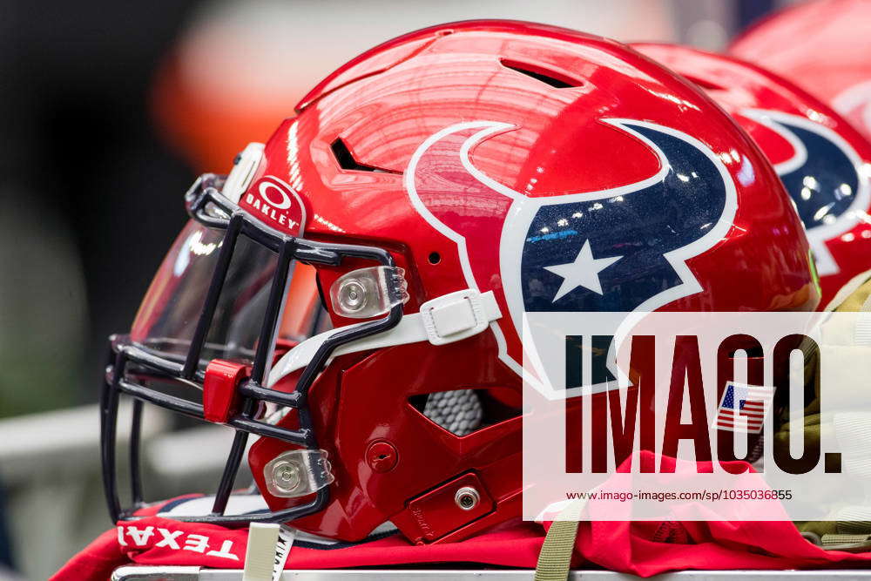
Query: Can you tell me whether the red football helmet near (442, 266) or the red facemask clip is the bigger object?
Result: red football helmet
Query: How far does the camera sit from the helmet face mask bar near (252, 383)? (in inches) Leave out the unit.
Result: 29.7
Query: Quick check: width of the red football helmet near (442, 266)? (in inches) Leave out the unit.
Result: 9.2
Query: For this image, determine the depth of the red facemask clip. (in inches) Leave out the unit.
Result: 29.6
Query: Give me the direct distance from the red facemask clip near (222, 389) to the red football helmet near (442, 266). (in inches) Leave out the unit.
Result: 4.9
